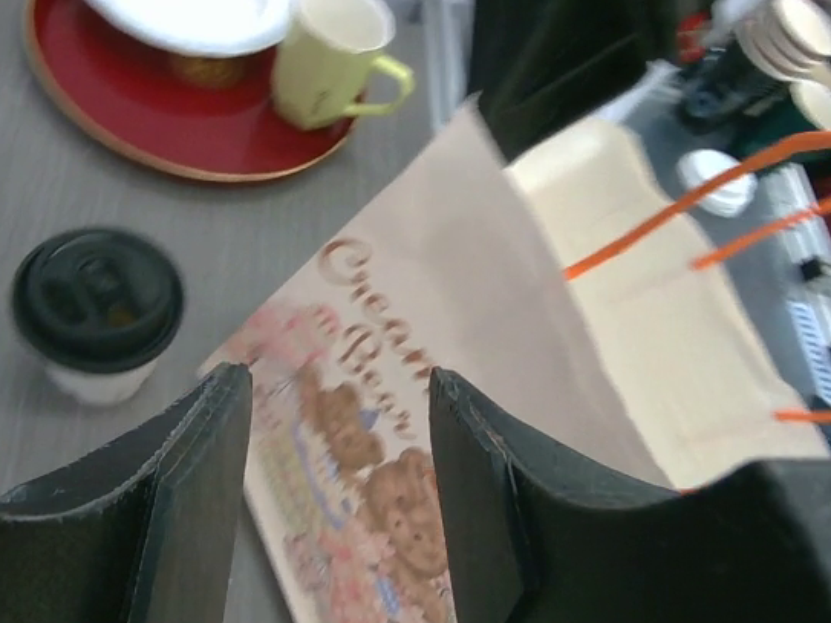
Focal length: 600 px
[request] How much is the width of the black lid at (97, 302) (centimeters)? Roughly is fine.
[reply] Just about 8 cm.
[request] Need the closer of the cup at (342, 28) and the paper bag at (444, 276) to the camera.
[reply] The paper bag, by the look of it.
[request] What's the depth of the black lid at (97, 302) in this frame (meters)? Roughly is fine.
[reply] 0.31 m from the camera.
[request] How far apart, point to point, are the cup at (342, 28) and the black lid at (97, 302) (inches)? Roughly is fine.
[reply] 13 in
